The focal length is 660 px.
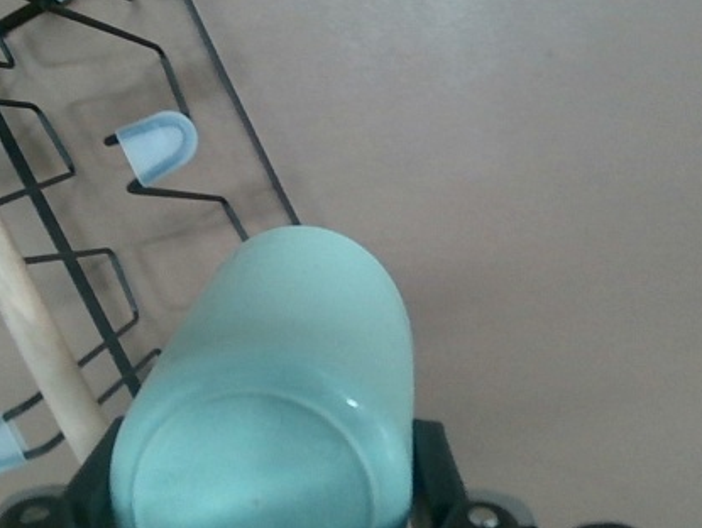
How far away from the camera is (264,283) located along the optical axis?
15.4 cm

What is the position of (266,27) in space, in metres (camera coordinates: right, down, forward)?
(-0.046, -0.129, 0.348)

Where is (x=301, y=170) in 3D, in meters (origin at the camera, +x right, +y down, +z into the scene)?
(-0.028, -0.053, 0.363)

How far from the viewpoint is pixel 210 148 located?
362mm

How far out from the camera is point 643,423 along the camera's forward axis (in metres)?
0.39

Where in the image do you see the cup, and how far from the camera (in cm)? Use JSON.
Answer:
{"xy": [263, 464], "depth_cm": 11.9}

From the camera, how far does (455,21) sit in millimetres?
345

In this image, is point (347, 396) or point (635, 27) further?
point (635, 27)

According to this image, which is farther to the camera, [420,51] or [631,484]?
[631,484]

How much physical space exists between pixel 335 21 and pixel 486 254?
15.3cm

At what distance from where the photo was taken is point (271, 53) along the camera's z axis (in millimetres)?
351

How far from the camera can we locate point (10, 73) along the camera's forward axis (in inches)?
14.06

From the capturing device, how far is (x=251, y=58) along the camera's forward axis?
1.154 ft

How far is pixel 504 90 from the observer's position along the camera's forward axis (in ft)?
1.15

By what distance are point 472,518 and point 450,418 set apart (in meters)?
0.28

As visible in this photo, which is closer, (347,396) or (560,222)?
(347,396)

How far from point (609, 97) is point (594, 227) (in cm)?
7.1

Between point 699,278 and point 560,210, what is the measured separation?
0.09m
